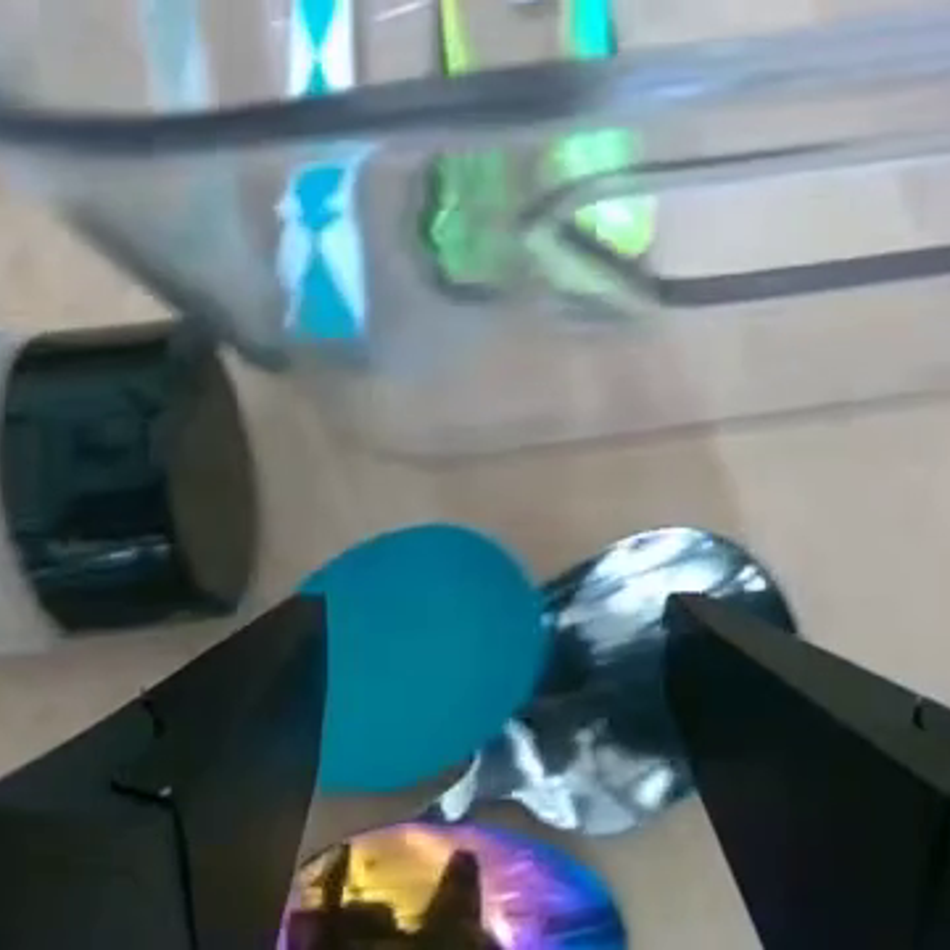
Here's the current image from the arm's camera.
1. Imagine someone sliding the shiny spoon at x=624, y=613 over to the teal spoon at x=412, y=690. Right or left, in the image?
left
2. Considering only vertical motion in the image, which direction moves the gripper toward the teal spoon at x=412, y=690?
down
